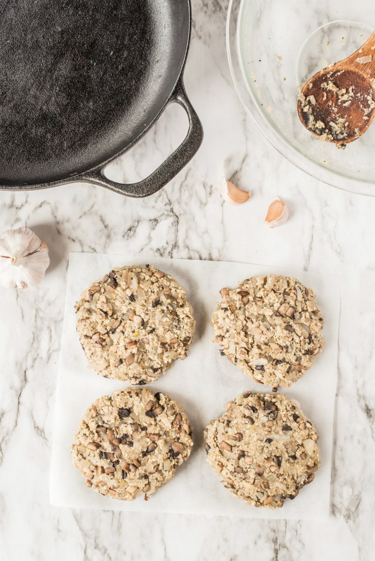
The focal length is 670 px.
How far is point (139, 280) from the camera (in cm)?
62.4
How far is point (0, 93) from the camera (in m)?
0.615
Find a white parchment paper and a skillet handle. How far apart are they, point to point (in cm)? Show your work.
White parchment paper: at (193, 392), depth: about 64.2 cm
Skillet handle: at (163, 167), depth: about 56.8 cm
Gap across the image: about 20.5 cm
Depth gap = 64.2 - 56.8 = 7.4 cm
Distance = sqrt(gap across the image^2 + depth gap^2) = sqrt(20.5^2 + 7.4^2) = 21.8 cm
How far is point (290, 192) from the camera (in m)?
0.659
